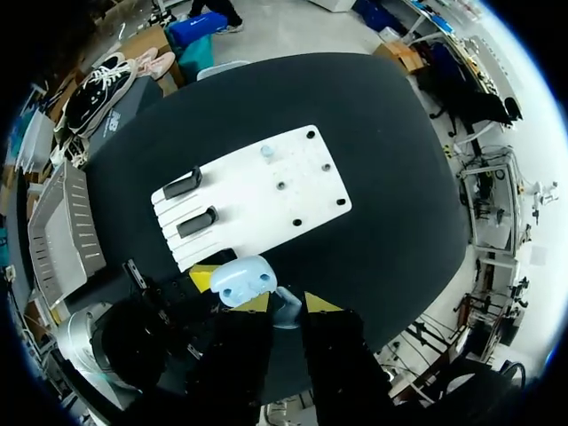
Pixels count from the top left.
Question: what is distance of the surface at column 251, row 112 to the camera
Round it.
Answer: 27 cm

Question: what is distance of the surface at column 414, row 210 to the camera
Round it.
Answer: 34 cm

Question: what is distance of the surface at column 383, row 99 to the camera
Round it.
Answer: 32 cm

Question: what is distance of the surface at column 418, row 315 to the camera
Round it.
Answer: 37 cm

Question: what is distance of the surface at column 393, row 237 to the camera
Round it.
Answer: 33 cm

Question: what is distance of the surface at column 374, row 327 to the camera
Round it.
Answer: 34 cm

